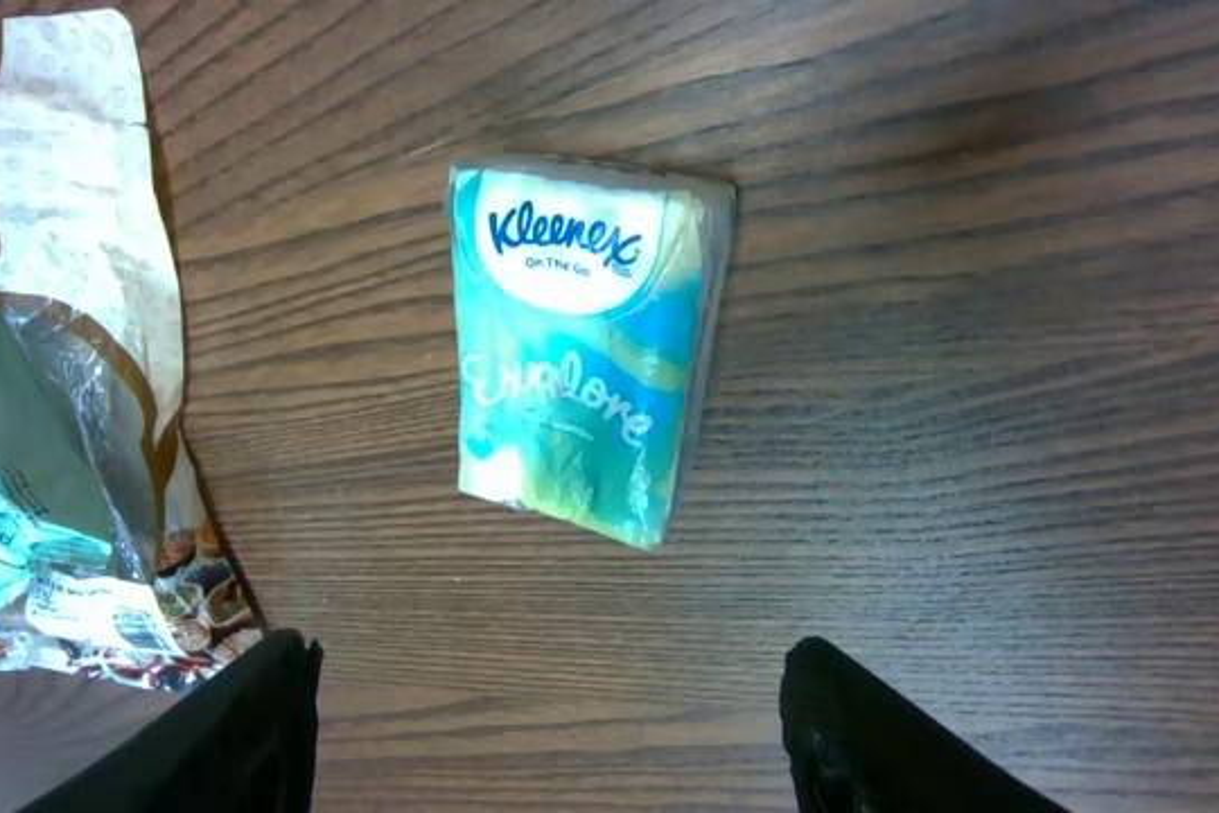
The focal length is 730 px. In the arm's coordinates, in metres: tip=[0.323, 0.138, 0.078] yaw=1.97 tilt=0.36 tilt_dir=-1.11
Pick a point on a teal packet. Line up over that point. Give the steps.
Teal packet: at (588, 245)
Spot straight below the gripper: (674, 458)
Error right in the image: about -0.018 m
Error up in the image: about 0.041 m
Image right, in the arm's axes = (cos(yaw), sin(yaw)) = (cos(1.97), sin(1.97)) = (-0.389, 0.921)
Image up, in the arm's axes = (-sin(yaw), cos(yaw)) = (-0.921, -0.389)
Move = error right * image right + error up * image up = -0.018 * (-0.389, 0.921) + 0.041 * (-0.921, -0.389) = (-0.031, -0.033) m
Goal = tip + move = (0.323, 0.138) + (-0.031, -0.033) = (0.292, 0.105) m
Distance to move = sqrt((-0.031)^2 + (-0.033)^2) = 0.045 m
Lined up before moving (within 0.02 m)? 0.045 >= 0.02, so no
